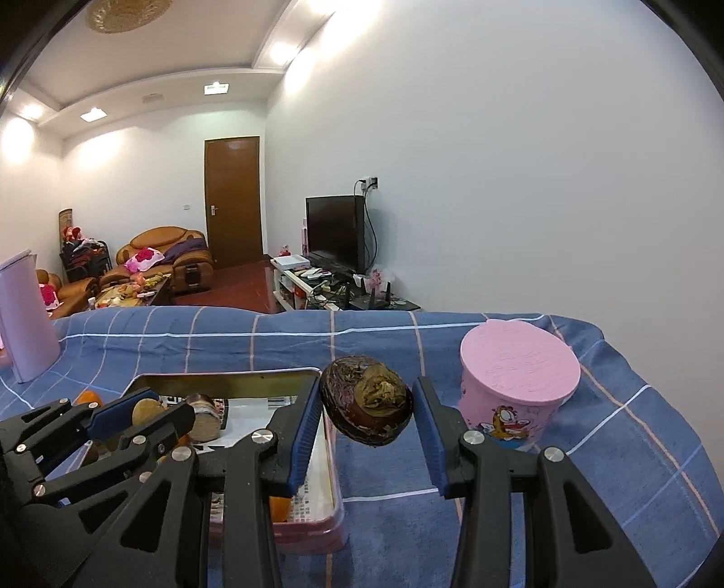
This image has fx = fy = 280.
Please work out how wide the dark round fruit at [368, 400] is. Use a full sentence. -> The true width of the dark round fruit at [368, 400] is 4.1 centimetres.
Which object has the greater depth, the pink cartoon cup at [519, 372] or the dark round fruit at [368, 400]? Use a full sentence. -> Measured from the camera, the farther of the pink cartoon cup at [519, 372] and the dark round fruit at [368, 400] is the pink cartoon cup.
